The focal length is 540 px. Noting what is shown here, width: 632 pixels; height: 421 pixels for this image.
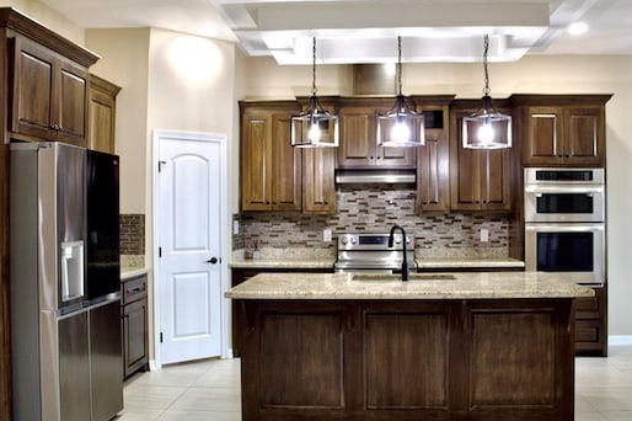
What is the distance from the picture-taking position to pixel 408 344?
136 inches

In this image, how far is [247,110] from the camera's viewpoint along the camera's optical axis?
5.61 metres

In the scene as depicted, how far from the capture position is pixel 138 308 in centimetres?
474

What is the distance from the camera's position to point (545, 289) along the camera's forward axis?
125 inches

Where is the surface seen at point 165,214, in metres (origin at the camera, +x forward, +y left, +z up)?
(5.02, 1.38, -0.04)

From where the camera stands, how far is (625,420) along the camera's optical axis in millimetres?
3555

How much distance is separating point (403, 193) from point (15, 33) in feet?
12.6

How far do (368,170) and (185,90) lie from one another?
196 centimetres

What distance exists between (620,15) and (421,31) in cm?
202

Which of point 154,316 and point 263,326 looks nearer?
point 263,326

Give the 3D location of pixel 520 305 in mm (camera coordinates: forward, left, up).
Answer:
(3374, -1300, -605)

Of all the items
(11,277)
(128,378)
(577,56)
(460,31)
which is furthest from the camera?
(577,56)

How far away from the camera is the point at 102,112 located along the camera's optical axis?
4.75m

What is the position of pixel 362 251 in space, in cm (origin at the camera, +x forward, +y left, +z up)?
(566, -49, -43)

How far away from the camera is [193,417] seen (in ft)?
12.5

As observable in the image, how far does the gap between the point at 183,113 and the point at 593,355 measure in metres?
4.57

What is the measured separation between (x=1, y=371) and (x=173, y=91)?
113 inches

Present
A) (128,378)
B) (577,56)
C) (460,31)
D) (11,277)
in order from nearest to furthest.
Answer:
(11,277) < (460,31) < (128,378) < (577,56)

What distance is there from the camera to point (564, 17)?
3.82 metres

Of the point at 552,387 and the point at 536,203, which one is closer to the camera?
the point at 552,387

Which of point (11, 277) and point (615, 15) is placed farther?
point (615, 15)

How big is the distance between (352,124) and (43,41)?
300 cm

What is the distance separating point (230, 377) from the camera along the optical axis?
4.75 m
